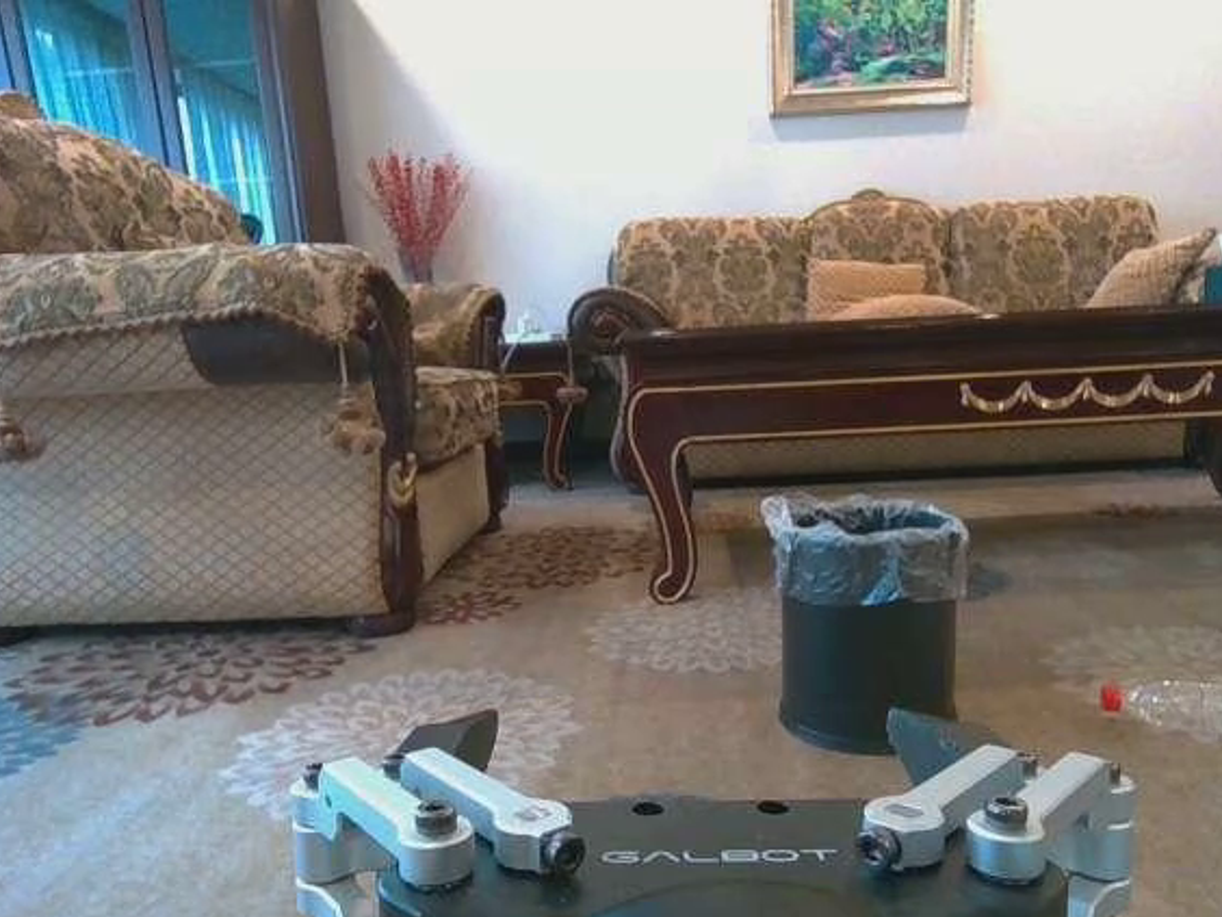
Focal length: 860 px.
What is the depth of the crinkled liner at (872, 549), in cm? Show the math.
Physical size ≈ 22.1 cm
Edge pixels: (774, 549), (965, 549)
Apparent size = 965 - 774 = 191 px
Depth = focal length × physical size / apparent size = 860 × 22.1 / 191 = 99.5 cm
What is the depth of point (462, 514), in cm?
198.2
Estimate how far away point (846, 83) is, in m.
3.399
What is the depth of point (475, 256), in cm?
357.6
